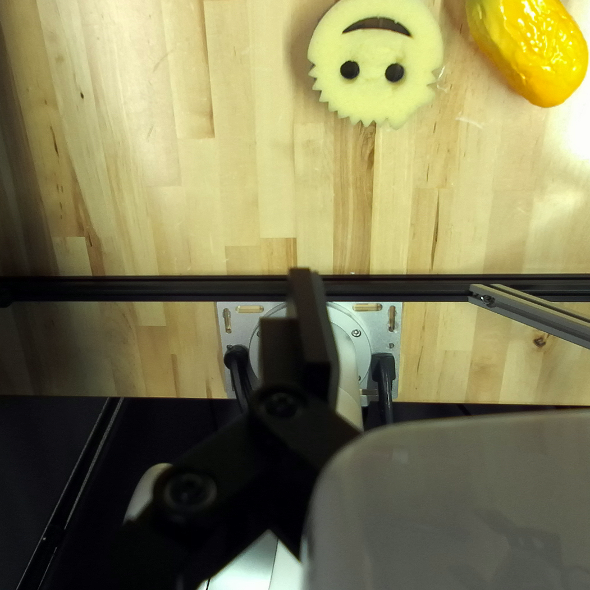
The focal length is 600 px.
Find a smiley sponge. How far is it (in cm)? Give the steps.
Pixel: (375, 39)
Edge pixels: (310, 40), (433, 70)
Apparent span = √((433 − 310)² + (70 − 40)²) = 127 px
Physical span ≈ 9.7 cm
Distance from the camera = focal length × physical span / apparent span = 600 × 9.7 / 127 = 45.8 cm
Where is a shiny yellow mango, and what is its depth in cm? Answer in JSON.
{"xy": [525, 31], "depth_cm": 42.8}
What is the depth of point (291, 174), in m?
0.546
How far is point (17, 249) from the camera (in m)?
0.616
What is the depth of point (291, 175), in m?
0.546
